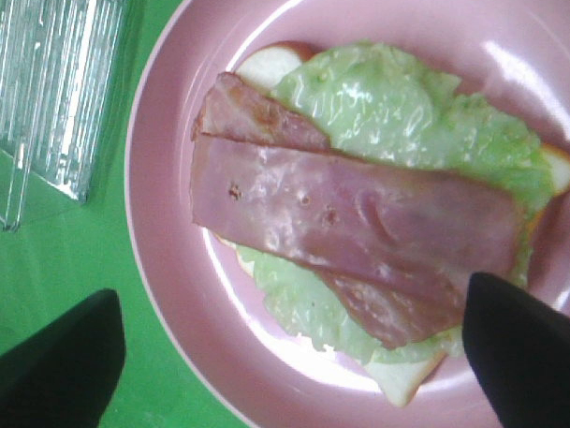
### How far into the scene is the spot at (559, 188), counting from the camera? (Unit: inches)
Somewhere near 5.5 in.

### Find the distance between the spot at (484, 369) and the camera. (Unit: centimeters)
Its depth is about 10.9 cm.

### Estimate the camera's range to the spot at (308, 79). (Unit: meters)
Its depth is about 0.169 m.

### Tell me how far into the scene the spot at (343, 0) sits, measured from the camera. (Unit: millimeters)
Maybe 173 mm.

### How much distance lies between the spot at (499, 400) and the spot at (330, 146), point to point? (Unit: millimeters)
Best guess: 96 mm.

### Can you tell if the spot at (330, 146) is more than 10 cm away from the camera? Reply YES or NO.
YES

